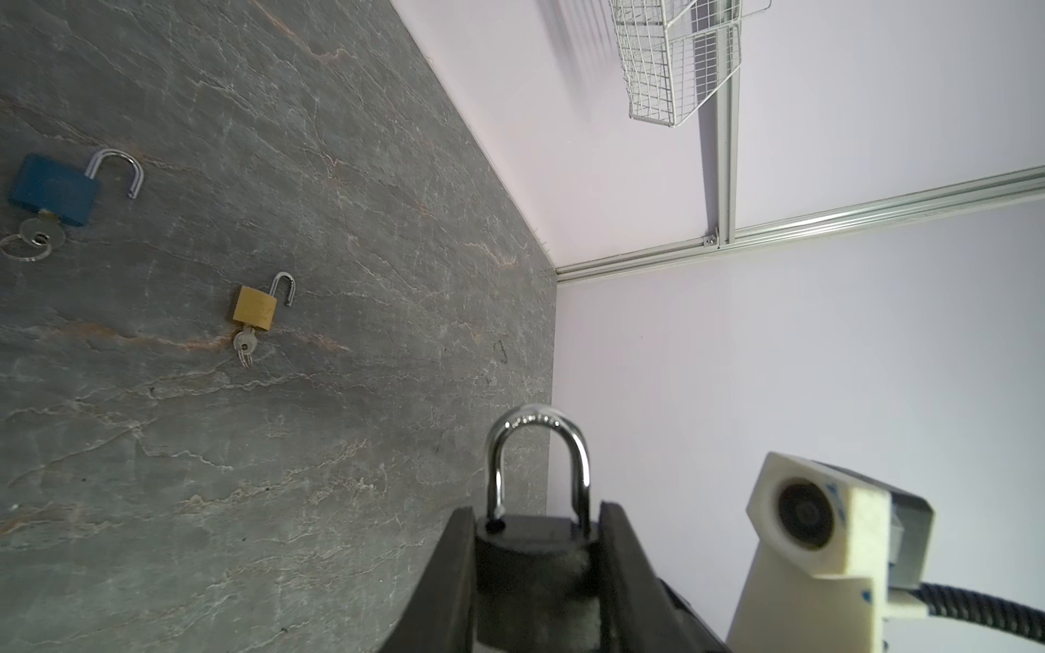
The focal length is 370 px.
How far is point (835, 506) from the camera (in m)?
0.123
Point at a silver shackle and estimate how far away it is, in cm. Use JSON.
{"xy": [535, 413], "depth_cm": 9.0}
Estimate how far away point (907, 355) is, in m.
0.623
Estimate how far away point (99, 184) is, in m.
0.206
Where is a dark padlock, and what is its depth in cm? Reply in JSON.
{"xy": [535, 554], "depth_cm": 7.7}
